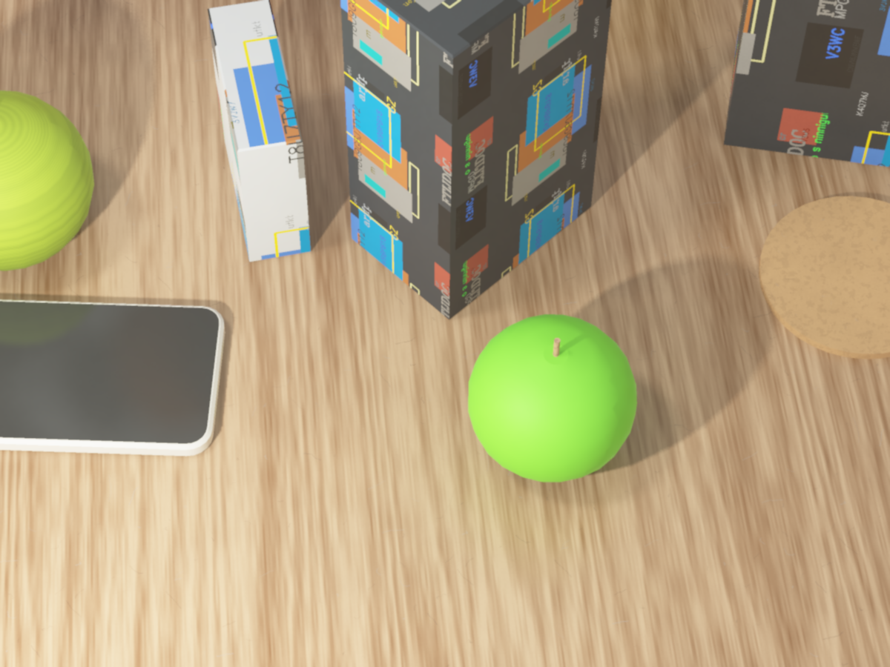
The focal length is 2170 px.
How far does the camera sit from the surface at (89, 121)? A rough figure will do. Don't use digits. one thousand thirty-five millimetres
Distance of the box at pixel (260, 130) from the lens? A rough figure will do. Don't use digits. nine hundred twenty-nine millimetres
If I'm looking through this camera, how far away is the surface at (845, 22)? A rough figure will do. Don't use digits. nine hundred forty-nine millimetres
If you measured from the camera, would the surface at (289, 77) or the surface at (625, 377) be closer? the surface at (625, 377)
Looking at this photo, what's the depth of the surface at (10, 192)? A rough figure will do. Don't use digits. nine hundred twenty-nine millimetres
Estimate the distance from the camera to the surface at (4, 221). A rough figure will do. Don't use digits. nine hundred thirty-three millimetres
